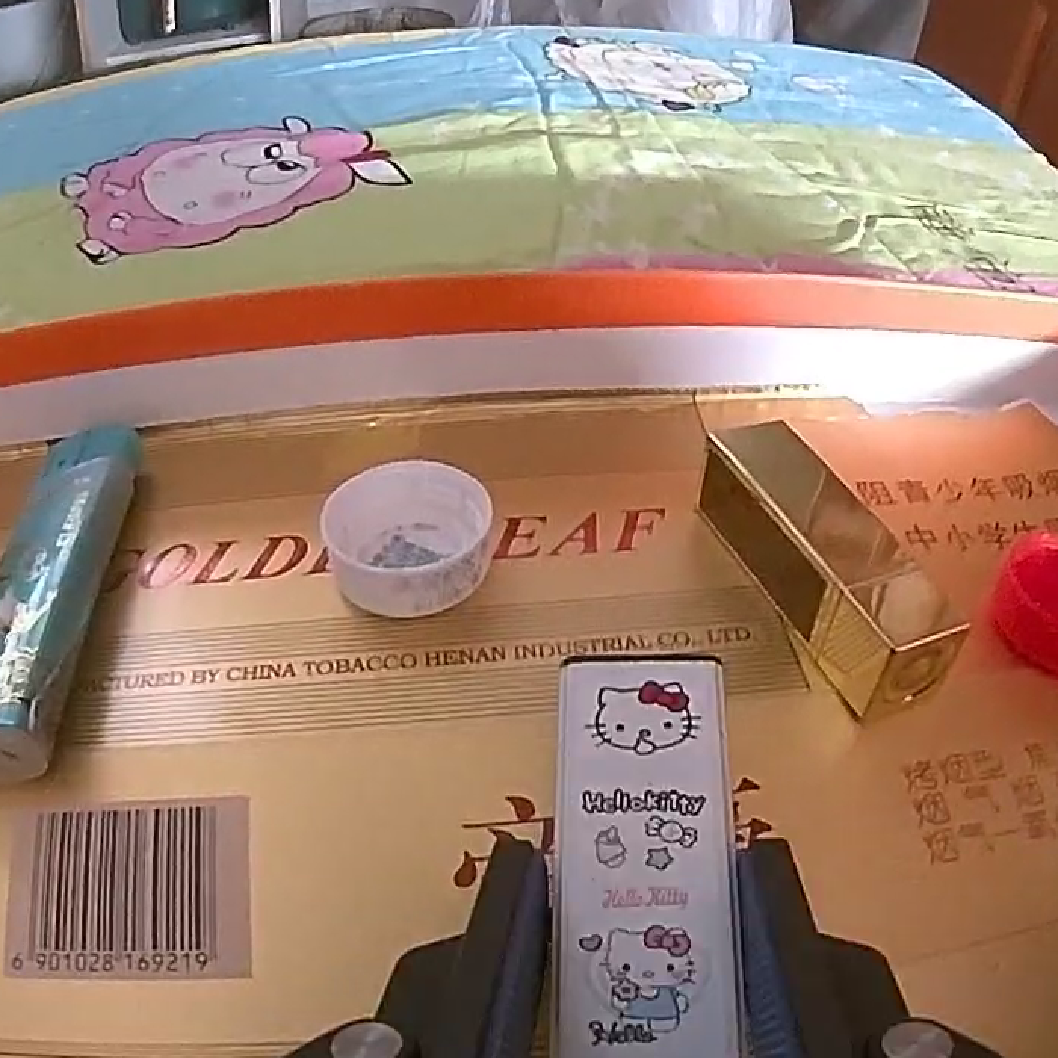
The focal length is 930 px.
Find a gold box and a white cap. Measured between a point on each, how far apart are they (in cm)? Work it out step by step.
Gold box: at (830, 564), depth ≈ 15.2 cm
White cap: at (407, 537), depth ≈ 15.8 cm
Difference across the image ≈ 7.2 cm
Depth difference = 15.8 - 15.2 = 0.6 cm
Total distance = √(difference across the image² + depth difference²) = √(7.2² + 0.6²) = 7.2 cm
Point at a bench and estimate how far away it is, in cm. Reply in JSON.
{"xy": [732, 179], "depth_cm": 29.6}
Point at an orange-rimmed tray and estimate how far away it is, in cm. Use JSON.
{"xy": [505, 300], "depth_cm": 18.1}
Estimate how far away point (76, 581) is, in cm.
14.1
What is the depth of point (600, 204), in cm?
26.8
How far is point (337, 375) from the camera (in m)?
0.18
